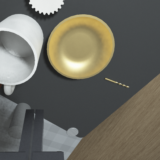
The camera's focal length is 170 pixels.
### Looking at the gripper, is the mug off to its left or its right?
left

### The coin - right of the hand or not?
yep

### How far left/right must the TCP travel to sit in line with the cylinder? I need it in inches.
2 inches left

### what's the side-to-side gap from the fingers to the drill bit
I need it in inches.
5 inches right

### how far forward along the approach axis is the cylinder relative to the finger tips
I need it in inches.
5 inches

### Q: lateral offset of the bowl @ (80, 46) from the end effector's fingertips. I need it in inches.
2 inches right

### How far is the drill bit from where the picture was taken? I need it in inches.
12 inches

### How far forward of the tool tip is the bowl, along the tool axis? I need it in inches.
7 inches

